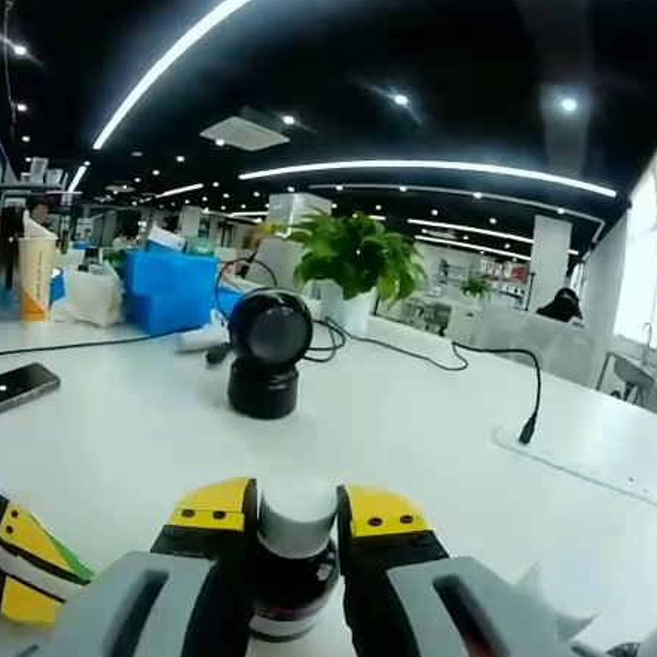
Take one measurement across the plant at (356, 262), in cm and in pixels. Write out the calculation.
Real size ≈ 20.1 cm
Edge pixels: (355, 295), (359, 213)
Size in the image = √((359 − 355)² + (295 − 213)²) = 82 px
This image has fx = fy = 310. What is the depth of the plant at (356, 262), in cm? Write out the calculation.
Distance from the camera = focal length × real size ÷ size in the image = 310 × 20.1 ÷ 82 = 76.0 cm
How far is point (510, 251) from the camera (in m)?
4.336
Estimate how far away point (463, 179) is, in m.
3.878
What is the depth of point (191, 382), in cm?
38.1
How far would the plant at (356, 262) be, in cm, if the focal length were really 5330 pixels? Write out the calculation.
Distance from the camera = focal length × real size ÷ size in the image = 5330 × 20.1 ÷ 82 = 1306.5 cm
